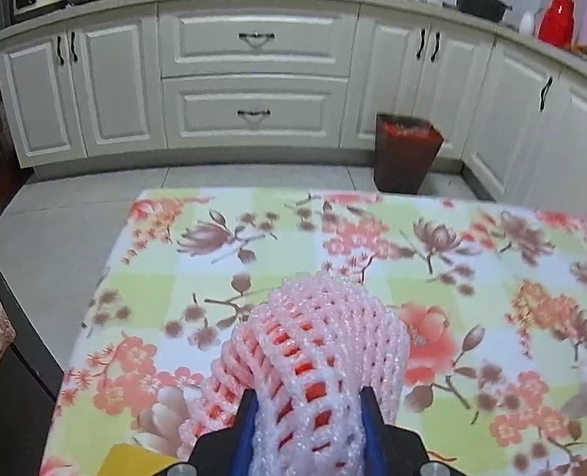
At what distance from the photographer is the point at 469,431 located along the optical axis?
208mm

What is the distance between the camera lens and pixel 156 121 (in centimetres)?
149.9

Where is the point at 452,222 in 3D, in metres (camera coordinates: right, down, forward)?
(0.167, -0.021, 0.388)

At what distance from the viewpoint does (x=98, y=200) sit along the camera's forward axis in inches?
57.82

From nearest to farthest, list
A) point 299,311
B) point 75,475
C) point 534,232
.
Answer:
point 299,311, point 75,475, point 534,232

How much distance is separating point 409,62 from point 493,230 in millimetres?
1273

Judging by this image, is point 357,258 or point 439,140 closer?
point 357,258

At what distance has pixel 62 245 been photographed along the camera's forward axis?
49.41 inches

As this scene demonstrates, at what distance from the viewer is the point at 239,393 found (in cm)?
10.5

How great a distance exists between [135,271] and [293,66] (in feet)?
4.31

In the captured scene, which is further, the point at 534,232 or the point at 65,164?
the point at 65,164

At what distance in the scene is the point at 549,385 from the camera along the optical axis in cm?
23.4

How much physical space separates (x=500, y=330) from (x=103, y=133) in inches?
65.21

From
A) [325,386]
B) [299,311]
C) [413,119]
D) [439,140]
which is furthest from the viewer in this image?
[413,119]

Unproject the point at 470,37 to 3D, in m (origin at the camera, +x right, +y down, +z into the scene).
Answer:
(0.697, -0.859, 1.330)

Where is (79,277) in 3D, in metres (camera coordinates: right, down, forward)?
(-0.701, 0.104, 1.131)

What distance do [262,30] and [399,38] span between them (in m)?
0.52

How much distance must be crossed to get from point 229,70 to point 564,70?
119.6 cm

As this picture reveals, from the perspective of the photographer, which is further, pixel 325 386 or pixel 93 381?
pixel 93 381

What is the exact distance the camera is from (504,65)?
1.30m

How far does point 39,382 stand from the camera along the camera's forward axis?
0.57m

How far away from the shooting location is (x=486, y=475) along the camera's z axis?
183 millimetres

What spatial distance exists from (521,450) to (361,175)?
1562 millimetres
